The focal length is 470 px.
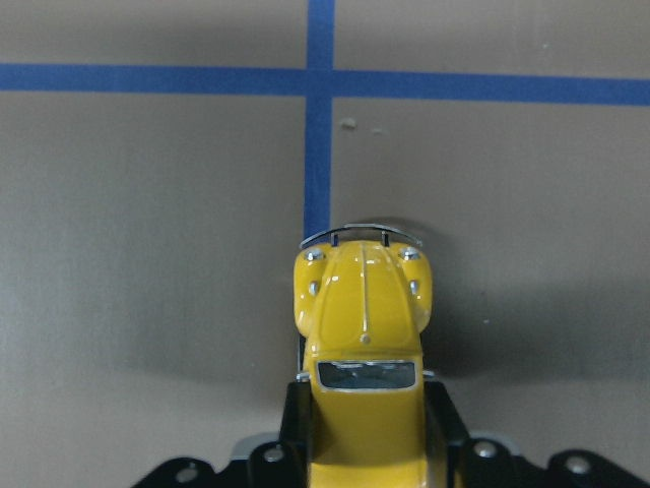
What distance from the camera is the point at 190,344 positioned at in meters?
0.180

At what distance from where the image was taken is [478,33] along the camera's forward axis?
6.89 inches

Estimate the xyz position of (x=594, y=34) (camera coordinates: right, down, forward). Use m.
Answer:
(0.100, -0.079, 0.175)

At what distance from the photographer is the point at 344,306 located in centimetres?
14.9

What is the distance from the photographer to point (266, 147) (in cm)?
17.6

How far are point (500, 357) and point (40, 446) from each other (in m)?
0.181

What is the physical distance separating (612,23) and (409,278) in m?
0.124

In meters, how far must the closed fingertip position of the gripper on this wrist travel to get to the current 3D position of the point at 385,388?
0.024

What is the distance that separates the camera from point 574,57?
0.576 ft

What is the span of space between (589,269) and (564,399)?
51 millimetres

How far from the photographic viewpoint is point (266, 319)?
0.180m

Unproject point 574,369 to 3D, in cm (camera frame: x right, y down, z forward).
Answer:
(9.5, 4.8, 18.1)

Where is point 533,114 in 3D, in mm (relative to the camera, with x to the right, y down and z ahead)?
(77, -49, 177)

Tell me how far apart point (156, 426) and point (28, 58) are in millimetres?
147

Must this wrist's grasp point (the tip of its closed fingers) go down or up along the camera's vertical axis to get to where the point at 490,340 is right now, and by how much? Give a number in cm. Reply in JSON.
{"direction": "up", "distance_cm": 2.1}

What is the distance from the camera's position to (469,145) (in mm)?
177

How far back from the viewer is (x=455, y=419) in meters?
0.132

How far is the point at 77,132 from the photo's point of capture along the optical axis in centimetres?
17.6

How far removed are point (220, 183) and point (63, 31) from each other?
3.18 inches

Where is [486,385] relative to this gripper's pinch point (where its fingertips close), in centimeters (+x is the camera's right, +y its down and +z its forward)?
(4.9, -0.4, 2.1)

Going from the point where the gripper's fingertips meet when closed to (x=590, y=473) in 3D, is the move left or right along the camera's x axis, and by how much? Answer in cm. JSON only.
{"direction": "right", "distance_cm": 4.5}

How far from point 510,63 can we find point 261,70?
93 mm
